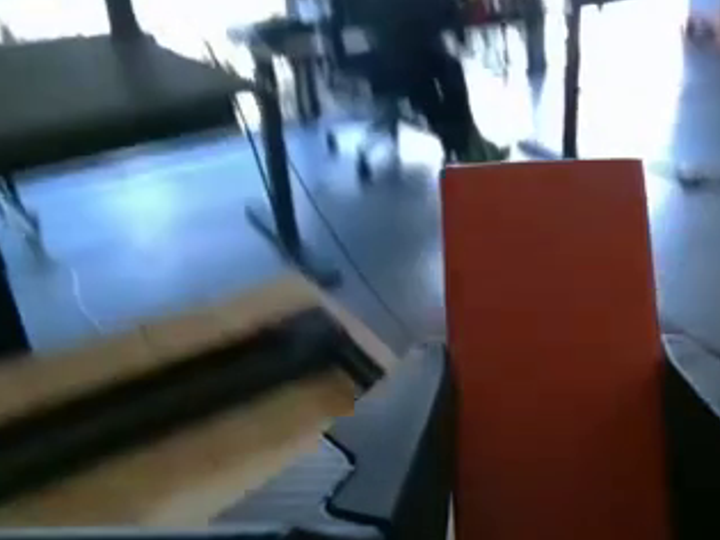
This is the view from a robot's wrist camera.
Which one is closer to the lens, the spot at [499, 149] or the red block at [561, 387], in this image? the red block at [561, 387]
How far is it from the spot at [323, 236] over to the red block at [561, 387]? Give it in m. approx. 2.80 metres
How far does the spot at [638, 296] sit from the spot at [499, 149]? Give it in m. approx. 3.38 metres
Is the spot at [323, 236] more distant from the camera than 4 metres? no
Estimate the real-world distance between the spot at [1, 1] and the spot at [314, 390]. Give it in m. approx. 2.76 metres
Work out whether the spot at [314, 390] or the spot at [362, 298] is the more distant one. the spot at [362, 298]
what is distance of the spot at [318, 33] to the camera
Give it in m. approx. 2.69 metres
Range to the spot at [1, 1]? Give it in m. approx. 2.86 metres
